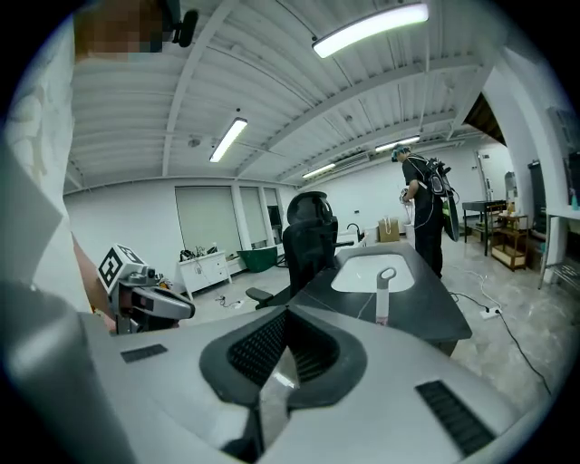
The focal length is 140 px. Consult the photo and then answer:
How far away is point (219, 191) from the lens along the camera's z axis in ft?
10.82

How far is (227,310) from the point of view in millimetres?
1767

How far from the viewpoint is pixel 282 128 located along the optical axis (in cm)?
219.7

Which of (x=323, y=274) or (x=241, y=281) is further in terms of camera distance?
(x=241, y=281)

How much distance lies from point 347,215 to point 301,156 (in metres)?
2.56

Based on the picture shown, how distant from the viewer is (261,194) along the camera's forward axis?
414.3cm

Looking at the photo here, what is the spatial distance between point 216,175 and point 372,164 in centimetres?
452.9

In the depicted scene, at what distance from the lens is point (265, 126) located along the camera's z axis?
6.697ft

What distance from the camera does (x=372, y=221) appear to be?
4.13m

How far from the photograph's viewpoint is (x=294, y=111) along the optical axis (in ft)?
5.98

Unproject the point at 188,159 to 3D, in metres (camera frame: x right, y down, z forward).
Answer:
(-2.051, -1.581, 2.174)

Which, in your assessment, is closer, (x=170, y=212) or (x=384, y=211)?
(x=170, y=212)

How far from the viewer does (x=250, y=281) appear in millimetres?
2803

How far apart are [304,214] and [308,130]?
2.62m

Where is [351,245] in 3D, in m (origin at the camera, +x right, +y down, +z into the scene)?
(0.291, 0.038, 0.615)

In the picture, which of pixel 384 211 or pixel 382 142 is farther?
pixel 384 211

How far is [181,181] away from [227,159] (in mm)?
1194
